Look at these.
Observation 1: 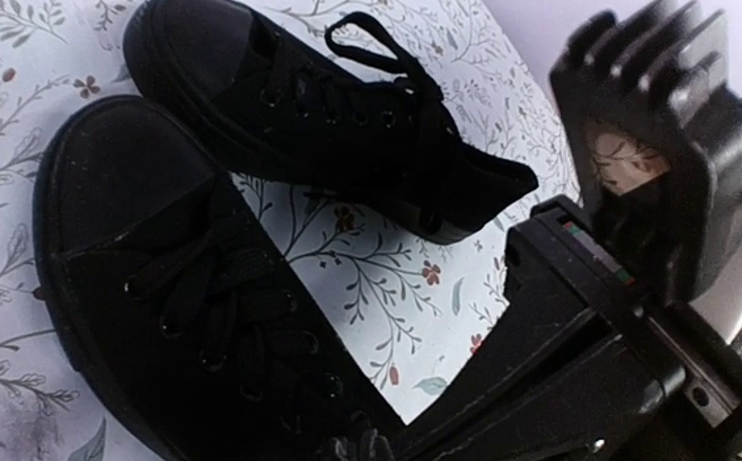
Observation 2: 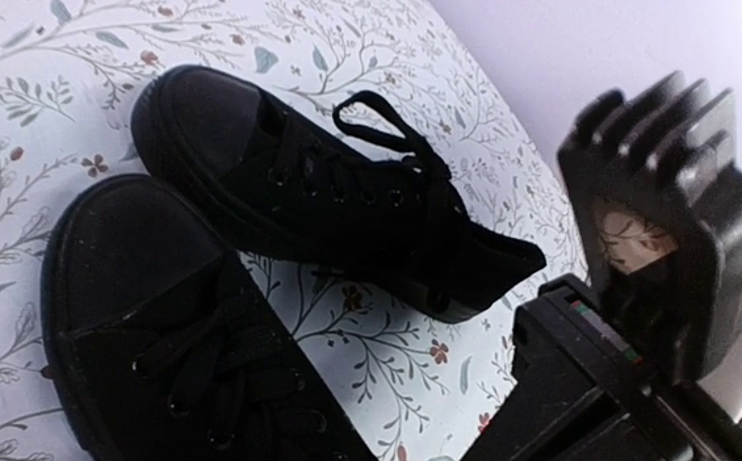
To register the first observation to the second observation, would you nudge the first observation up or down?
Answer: Down
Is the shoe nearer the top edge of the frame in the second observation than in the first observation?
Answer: No
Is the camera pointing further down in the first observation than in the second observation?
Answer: Yes
